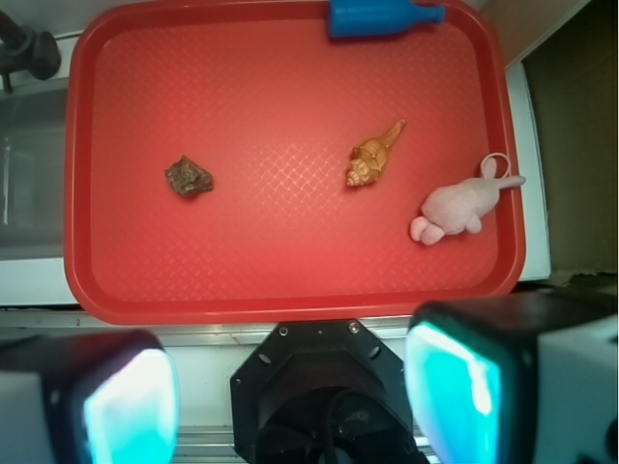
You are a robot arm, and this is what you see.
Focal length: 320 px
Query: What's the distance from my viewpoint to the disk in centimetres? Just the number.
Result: Can't see any disk.
Query: Checking: how far is the point at (447, 229) from my camera right now in centimetres? Just the number.
Result: 25.9
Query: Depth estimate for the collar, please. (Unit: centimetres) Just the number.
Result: Not found.
Query: how far between the point at (315, 348) and the pink bunny near (461, 203)
(Unit: centimetres) Just the number.
Result: 16.8
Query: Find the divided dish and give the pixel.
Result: Not in the image.
